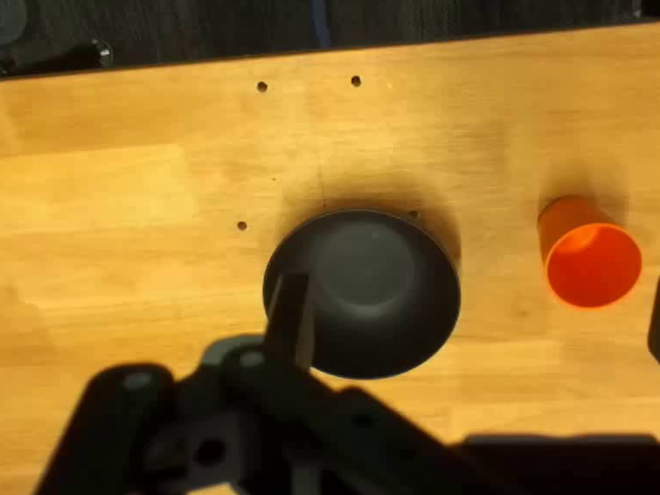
Prompt: depth from camera for the table at (69,201)
(Unit: cm)
Response: 60.7

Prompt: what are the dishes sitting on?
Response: a wooden table

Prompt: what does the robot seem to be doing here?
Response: the gripper seems to be reaching for or handling the dark bowl on the table.

Prompt: Tell me if the cup at (591,262) would slide into a 5.4 centimetres opening without touching the sides. Write 1 for yes and 0 for no.
Response: 0

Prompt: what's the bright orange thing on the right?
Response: it's an orange cup.

